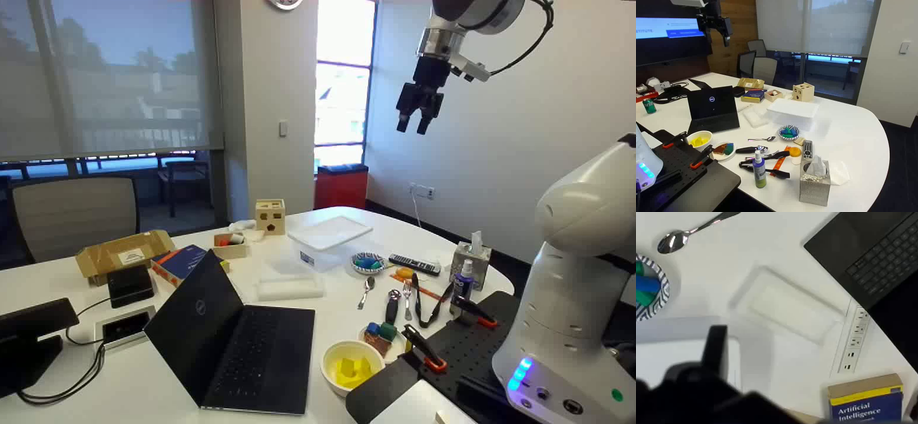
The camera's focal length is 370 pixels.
[request] Work out how far the spot at (805, 328) is from the camera's viewpoint.
[reply] around 34.2 inches
[request] Camera distance of the spot at (771, 286)?
[reply] around 31.0 inches
[request] Of the spot at (801, 246) and the spot at (786, 357), which is a longer way from the camera?
[reply] the spot at (786, 357)
[request] Tell me the distance from the camera to the spot at (862, 412).
[reply] around 40.1 inches
